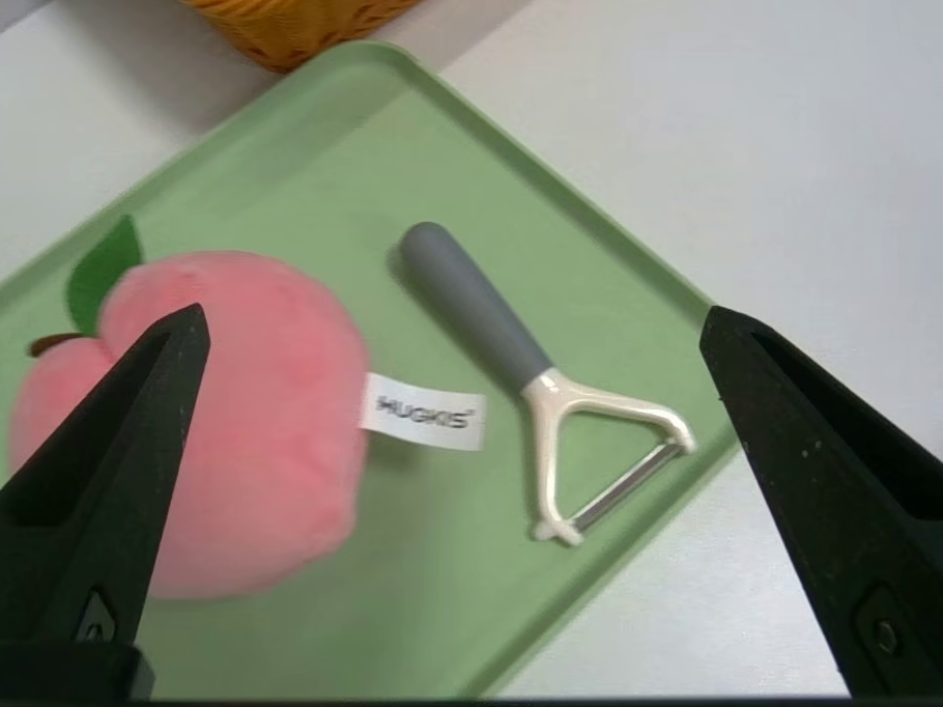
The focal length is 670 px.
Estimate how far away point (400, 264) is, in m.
0.30
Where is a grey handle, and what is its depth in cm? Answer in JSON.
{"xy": [440, 264], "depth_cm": 28.1}
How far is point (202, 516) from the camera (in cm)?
19.7
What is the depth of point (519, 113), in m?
0.33
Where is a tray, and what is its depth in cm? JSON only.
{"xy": [358, 153], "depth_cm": 33.1}
